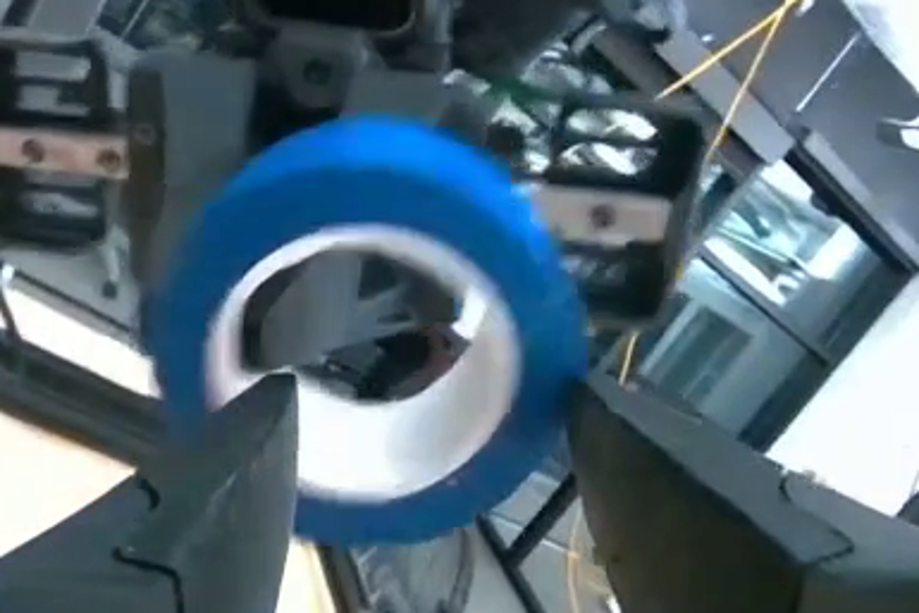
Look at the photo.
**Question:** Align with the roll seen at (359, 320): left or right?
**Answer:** left

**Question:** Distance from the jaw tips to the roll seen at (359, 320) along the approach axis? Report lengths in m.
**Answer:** 0.040

